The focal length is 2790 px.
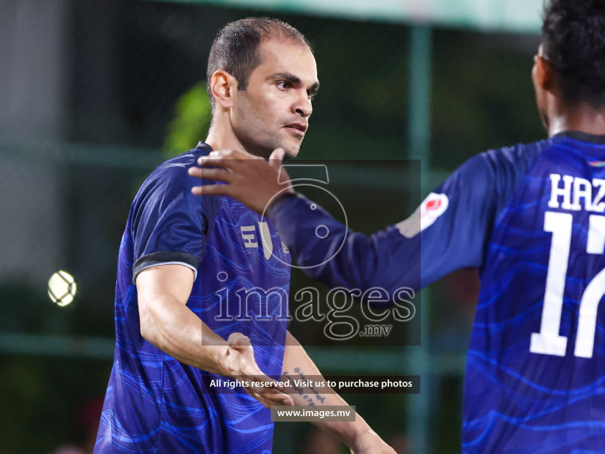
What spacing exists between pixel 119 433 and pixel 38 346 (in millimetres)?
11403

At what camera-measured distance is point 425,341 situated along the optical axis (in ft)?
67.9

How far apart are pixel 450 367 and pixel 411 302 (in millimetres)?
8864

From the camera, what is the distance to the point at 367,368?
20.5 meters

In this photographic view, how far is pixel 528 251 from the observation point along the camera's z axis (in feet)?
21.6

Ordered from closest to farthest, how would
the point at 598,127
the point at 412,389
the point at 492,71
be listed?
the point at 598,127
the point at 412,389
the point at 492,71

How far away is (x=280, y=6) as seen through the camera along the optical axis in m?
17.3

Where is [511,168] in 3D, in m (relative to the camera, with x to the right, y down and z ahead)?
(0.50, -0.14, 6.64)

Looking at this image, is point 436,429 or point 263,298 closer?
point 263,298

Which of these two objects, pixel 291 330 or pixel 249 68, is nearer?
pixel 249 68

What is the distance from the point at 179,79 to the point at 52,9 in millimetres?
2492

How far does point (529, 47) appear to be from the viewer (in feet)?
140

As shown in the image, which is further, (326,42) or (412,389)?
(326,42)

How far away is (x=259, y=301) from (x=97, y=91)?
97.3 ft

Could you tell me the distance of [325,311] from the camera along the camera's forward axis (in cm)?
923

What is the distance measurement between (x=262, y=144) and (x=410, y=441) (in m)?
12.4

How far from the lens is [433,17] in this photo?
17.7 m

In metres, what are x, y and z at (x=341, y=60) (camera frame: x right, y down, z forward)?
(0.49, -2.11, 35.49)

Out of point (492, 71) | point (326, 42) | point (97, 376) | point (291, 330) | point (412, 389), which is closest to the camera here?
point (291, 330)

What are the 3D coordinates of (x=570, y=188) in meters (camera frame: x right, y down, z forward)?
(0.63, -0.09, 6.59)

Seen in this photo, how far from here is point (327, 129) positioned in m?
36.5

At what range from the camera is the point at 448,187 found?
651 cm

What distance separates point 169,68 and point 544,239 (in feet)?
103
